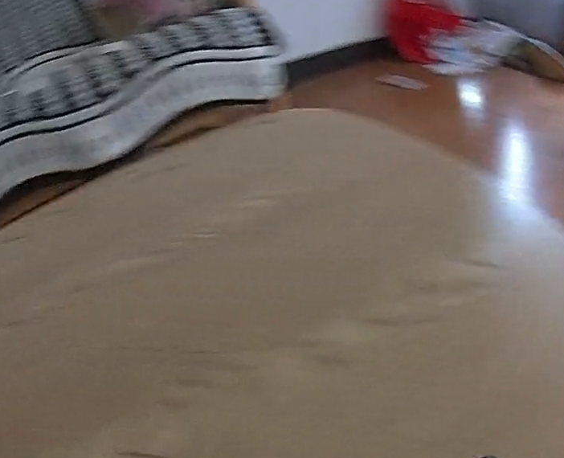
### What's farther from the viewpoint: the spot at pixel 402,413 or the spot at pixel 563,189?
The spot at pixel 563,189.

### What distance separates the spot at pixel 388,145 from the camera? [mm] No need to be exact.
480mm.

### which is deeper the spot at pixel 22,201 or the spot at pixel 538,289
The spot at pixel 22,201.

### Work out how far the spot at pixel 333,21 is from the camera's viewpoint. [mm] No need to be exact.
2024mm.

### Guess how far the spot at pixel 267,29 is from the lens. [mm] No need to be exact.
1138mm.

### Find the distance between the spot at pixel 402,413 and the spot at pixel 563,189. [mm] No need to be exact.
1143mm.

